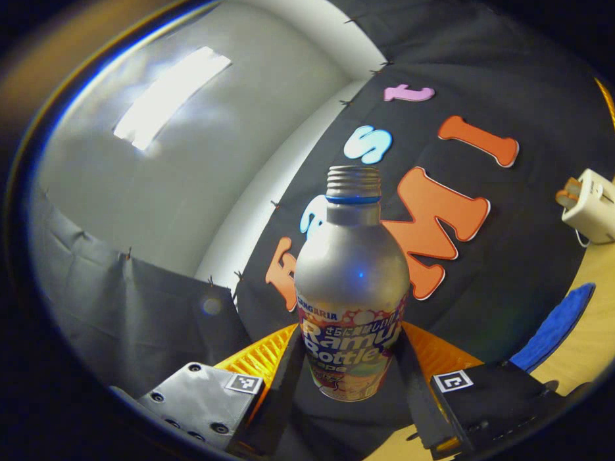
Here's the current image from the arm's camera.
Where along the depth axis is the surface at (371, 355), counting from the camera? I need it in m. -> 0.090 m
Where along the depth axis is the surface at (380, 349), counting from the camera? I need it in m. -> 0.091 m
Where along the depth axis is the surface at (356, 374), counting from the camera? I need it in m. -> 0.095 m
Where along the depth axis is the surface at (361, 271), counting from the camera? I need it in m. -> 0.079 m
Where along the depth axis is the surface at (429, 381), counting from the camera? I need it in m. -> 0.052 m
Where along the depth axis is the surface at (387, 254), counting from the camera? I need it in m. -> 0.084 m
